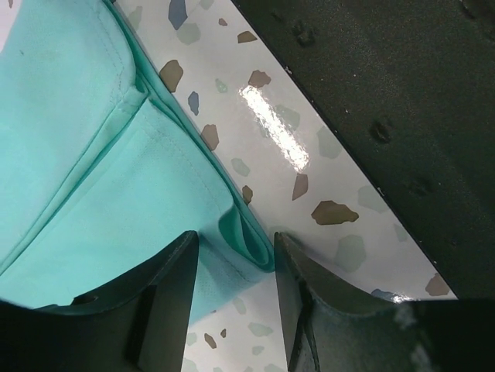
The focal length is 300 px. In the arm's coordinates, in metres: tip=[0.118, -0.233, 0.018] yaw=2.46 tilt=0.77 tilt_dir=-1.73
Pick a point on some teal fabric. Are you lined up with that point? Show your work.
Teal fabric: at (109, 172)
Where the gripper would land if lowered vertically: (242, 233)
Gap right in the picture ≈ -0.090 m
Gap up in the picture ≈ 0.026 m
Picture right, in the arm's axes = (cos(yaw), sin(yaw)) = (cos(2.46), sin(2.46)) = (-0.777, 0.630)
Picture up, in the arm's axes = (-sin(yaw), cos(yaw)) = (-0.630, -0.777)
Move = gap right · picture right + gap up · picture up = -0.090 · (-0.777, 0.630) + 0.026 · (-0.630, -0.777) = (0.054, -0.077) m
Target = tip + move = (0.118, -0.233) + (0.054, -0.077) = (0.172, -0.310) m
Length of the move = √(0.054² + (-0.077)²) = 0.094 m
Lined up (within 0.02 m)? 0.094 ≥ 0.02, so no
